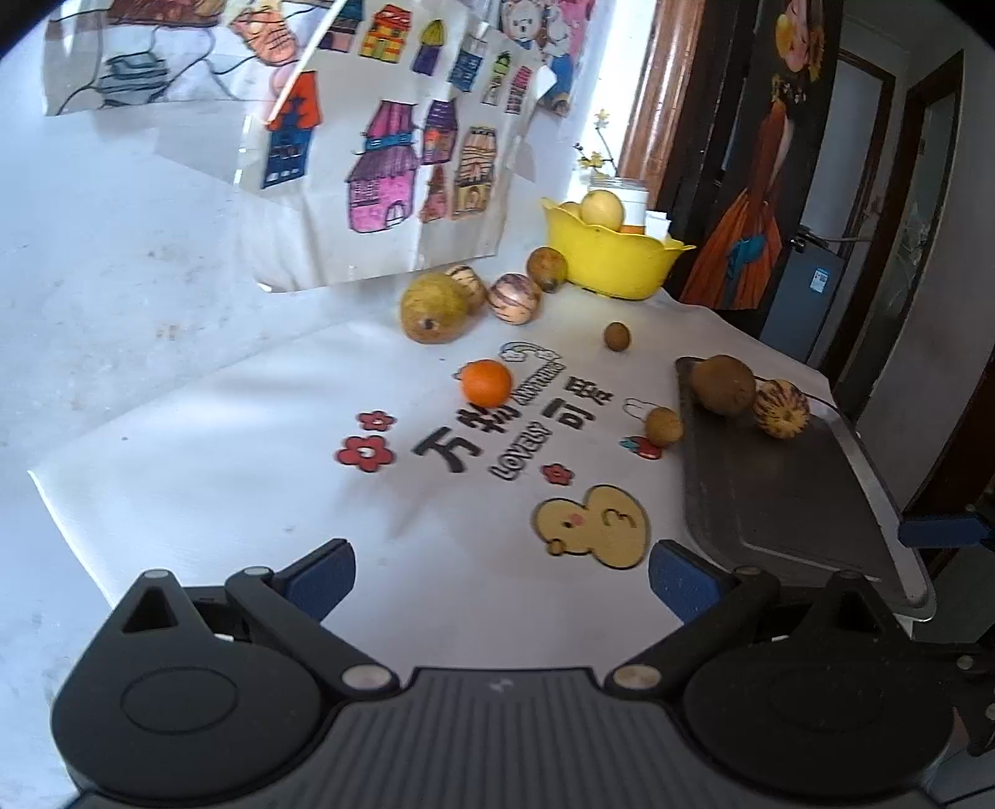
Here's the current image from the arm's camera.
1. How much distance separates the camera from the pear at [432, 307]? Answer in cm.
roughly 32.3 cm
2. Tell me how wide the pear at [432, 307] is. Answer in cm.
roughly 5.2 cm
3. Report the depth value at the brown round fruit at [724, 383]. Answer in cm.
roughly 34.5 cm
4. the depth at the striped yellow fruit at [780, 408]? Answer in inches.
roughly 13.0 in
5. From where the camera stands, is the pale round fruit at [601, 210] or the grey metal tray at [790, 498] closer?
the grey metal tray
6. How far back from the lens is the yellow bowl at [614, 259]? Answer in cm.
roughly 52.8 cm
